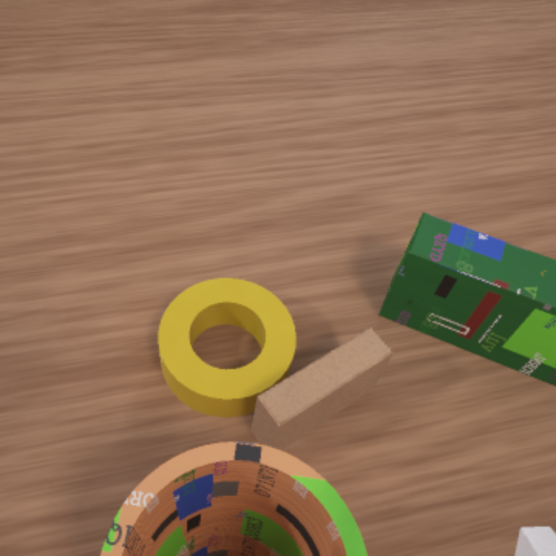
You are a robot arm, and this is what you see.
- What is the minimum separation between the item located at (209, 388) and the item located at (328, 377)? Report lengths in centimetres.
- Around 0.6 centimetres.
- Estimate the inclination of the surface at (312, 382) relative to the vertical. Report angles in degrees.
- Around 90 deg.
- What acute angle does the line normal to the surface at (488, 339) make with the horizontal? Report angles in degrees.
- Around 0 deg.
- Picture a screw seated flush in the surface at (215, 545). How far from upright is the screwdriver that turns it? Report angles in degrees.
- Around 82 deg.
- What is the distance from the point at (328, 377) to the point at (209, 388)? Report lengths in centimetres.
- Around 4.7 centimetres.
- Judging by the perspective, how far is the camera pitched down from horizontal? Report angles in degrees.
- Around 55 deg.
